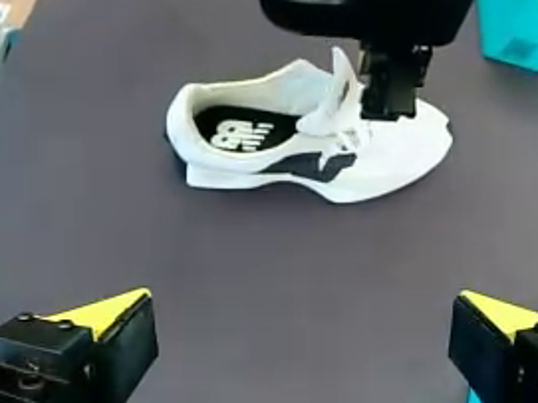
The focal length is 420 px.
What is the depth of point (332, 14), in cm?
20.5
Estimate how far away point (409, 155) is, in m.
0.409
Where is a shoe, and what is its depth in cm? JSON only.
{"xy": [308, 137], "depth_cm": 36.2}
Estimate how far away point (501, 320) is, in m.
0.089
